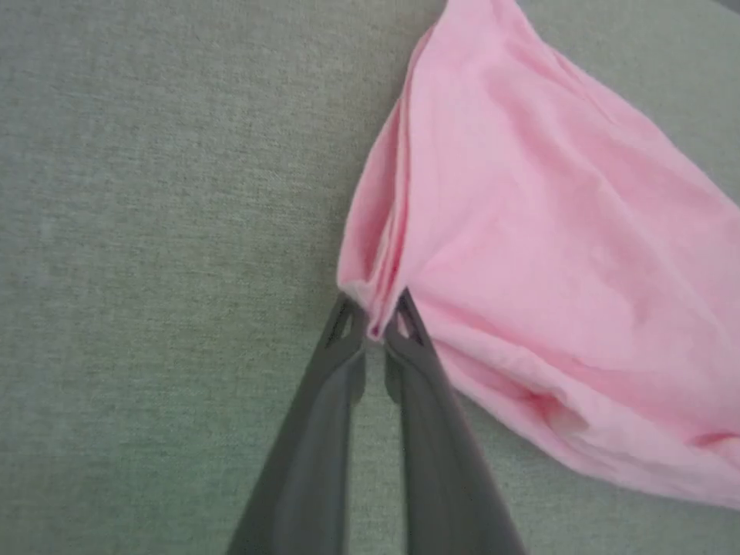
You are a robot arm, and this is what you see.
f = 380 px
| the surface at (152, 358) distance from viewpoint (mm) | 107 |
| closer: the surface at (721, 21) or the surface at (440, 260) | surface at (440, 260) |
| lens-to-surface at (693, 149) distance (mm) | 193 |
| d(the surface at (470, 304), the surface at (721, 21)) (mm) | 277 |
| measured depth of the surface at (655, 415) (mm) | 166 |
